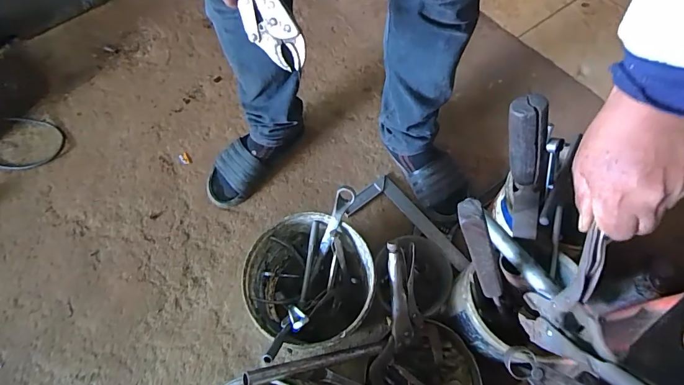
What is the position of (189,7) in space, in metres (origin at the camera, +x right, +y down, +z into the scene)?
(-0.422, -0.511, 1.059)

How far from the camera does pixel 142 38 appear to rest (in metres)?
1.03

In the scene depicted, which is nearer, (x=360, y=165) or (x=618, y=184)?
(x=618, y=184)

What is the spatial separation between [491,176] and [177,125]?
0.74 metres

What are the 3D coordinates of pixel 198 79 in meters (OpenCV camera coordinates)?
(-0.363, -0.286, 0.969)

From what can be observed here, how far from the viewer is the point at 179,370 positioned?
69.7cm

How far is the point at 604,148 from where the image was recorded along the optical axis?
0.32 metres

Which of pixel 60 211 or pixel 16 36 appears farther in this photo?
pixel 16 36

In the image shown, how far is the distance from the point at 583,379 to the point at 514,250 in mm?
183

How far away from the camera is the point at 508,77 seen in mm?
909

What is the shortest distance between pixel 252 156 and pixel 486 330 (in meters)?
0.54

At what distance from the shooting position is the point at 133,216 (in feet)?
2.69

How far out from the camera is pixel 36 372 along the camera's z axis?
69.7cm

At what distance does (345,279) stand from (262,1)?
444 mm

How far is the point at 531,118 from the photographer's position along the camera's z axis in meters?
0.36

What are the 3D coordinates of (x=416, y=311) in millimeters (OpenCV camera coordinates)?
(121, 192, 621)

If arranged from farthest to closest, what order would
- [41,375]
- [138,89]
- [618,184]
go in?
[138,89]
[41,375]
[618,184]

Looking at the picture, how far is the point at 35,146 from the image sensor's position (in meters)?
0.90

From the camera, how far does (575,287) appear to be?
0.38 metres

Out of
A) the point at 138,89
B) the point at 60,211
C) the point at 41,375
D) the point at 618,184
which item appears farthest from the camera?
the point at 138,89

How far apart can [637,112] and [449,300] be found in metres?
0.44

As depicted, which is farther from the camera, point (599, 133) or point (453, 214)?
point (453, 214)

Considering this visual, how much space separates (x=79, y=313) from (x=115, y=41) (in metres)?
0.71
